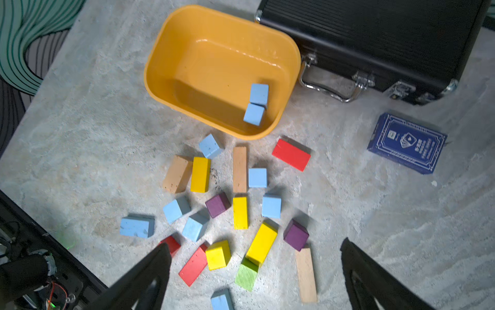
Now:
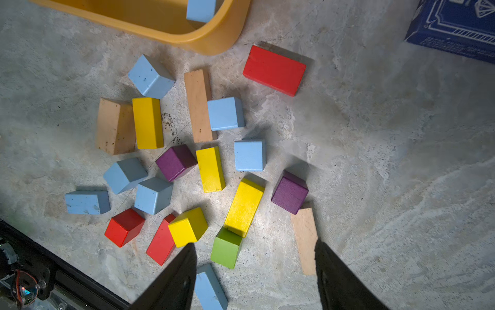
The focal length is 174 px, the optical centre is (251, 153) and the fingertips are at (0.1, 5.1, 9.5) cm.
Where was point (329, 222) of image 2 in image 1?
[321, 261]
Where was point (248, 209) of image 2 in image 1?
[265, 245]
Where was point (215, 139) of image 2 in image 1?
[246, 191]
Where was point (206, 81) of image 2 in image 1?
[246, 154]
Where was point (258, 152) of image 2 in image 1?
[278, 205]
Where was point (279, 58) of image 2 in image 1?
[295, 148]
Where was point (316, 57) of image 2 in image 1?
[317, 150]
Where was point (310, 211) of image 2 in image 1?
[309, 251]
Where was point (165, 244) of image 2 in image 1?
[196, 268]
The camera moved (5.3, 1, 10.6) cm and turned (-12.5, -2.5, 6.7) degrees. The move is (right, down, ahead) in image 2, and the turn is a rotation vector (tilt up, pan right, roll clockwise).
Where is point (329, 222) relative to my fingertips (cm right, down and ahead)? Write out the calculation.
Match in image 1: (321, 261)
Lens distortion: small, but non-square pixels can throw off triangulation
Estimated depth ≈ 20.3 cm
Right of the camera ≈ 9.1 cm
Down from the camera ≈ 7.5 cm
From the fingertips = (right, down, depth) − fingertips = (9.1, 7.5, 20.3) − (0.1, 5.1, 9.5) = (9.0, 2.4, 10.8) cm
Between the fingers? no
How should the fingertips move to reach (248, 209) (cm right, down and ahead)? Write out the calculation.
Match in image 1: (265, 245)
Lens distortion: small
With the camera's turn undone = (265, 245) rotated by (12.5, 2.5, -6.7) degrees = (279, 199)
Shift in x = 279 − 248 = 31 px
Pixels from centre = 279 − 251 = 28 px
Depth = (focal length × move right − pixels from centre × move ahead) ÷ shift = (174 × 5.3 − 28 × 10.6) ÷ 31 = (922.2 − 296.8) ÷ 31 = 625.4 ÷ 31 = 20.2 cm
Right of the camera ≈ -0.4 cm
Down from the camera ≈ 6.1 cm
From the fingertips = (right, down, depth) − fingertips = (-0.4, 6.1, 20.2) − (0.1, 5.1, 9.5) = (-0.5, 1.0, 10.7) cm
Between the fingers? no
